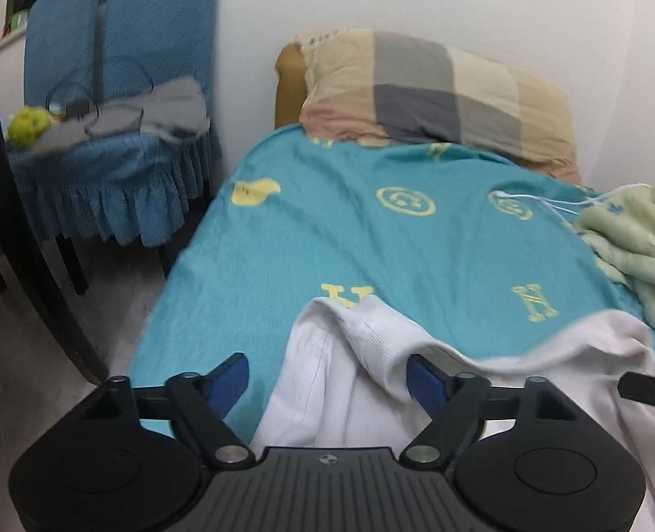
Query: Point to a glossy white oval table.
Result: not in frame
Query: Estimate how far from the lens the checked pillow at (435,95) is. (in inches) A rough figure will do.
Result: 21
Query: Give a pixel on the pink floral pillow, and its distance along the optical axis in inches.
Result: not in view
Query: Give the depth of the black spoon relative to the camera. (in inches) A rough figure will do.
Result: can't see any black spoon
